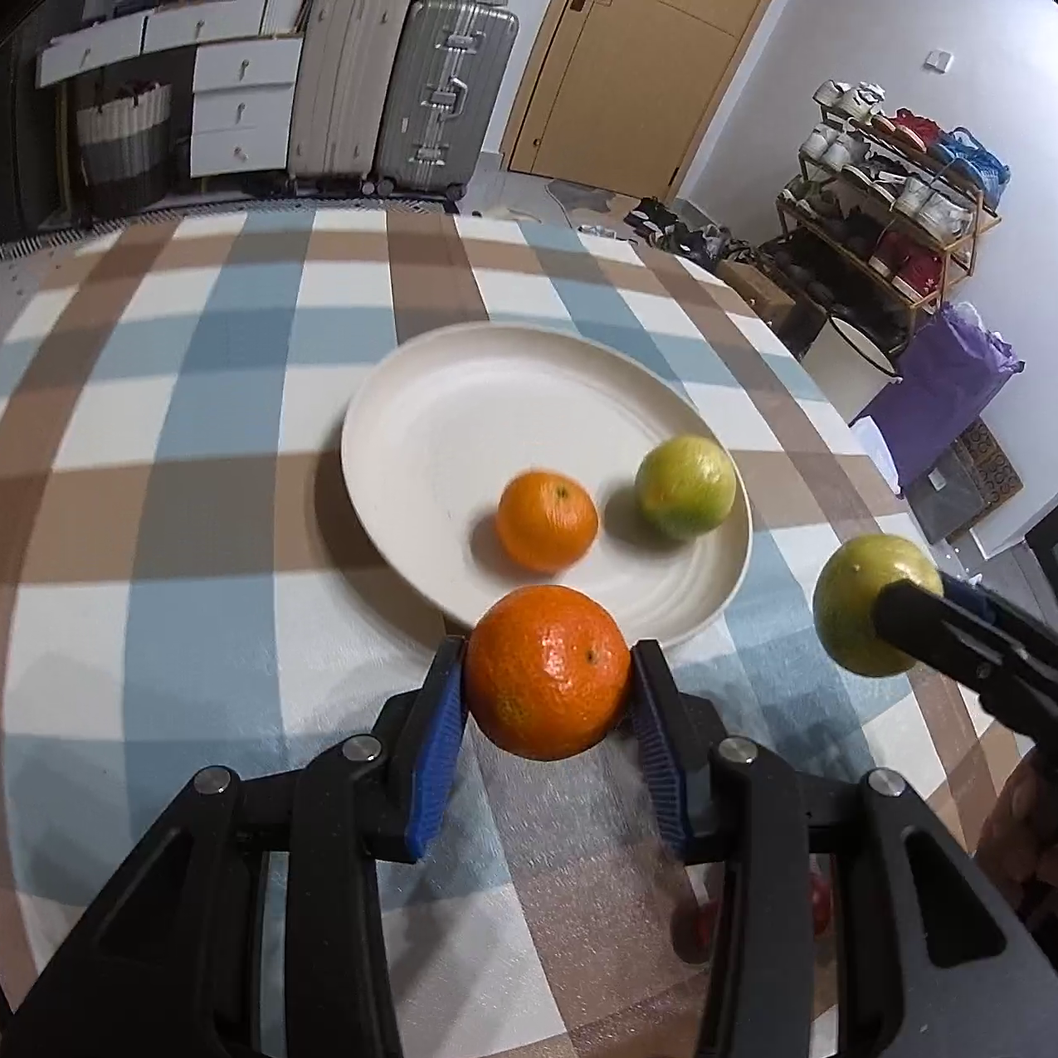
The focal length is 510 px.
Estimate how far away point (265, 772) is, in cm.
13.7
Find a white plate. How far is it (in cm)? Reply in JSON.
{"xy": [447, 415], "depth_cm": 25.0}
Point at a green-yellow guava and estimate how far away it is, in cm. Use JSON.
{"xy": [684, 489], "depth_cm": 21.8}
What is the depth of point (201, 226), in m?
0.308
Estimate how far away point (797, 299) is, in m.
1.412
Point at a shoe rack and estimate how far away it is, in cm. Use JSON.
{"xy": [895, 216], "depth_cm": 102.3}
